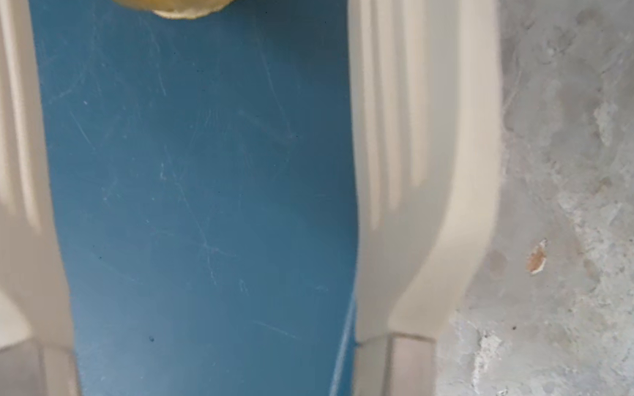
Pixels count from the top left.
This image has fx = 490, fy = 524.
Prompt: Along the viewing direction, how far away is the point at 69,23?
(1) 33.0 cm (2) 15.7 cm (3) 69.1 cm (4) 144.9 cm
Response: 2

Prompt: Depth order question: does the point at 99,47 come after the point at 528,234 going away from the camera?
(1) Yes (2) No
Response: 2

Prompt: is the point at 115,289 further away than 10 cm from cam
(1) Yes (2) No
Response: 1

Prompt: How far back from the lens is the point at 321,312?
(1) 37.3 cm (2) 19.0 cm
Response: 2

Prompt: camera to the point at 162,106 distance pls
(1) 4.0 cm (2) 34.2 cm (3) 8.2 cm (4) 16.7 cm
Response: 4

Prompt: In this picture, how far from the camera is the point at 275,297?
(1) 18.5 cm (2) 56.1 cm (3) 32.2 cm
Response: 1

